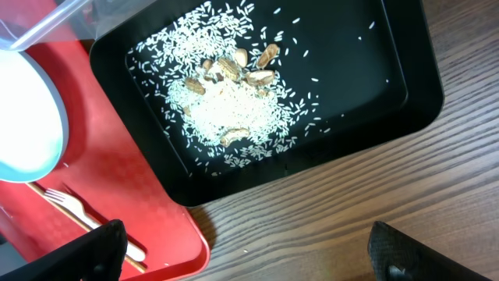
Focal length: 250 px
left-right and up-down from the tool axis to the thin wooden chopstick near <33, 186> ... 29.2 centimeters to the left / 12.8 centimeters down
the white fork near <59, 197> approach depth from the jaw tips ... 20.4 centimeters
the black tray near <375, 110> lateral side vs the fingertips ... right
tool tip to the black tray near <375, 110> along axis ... 16.6 centimeters
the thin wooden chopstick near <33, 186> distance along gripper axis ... 21.0 centimeters
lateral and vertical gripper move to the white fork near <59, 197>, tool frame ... 25.7 centimeters to the left / 14.2 centimeters down
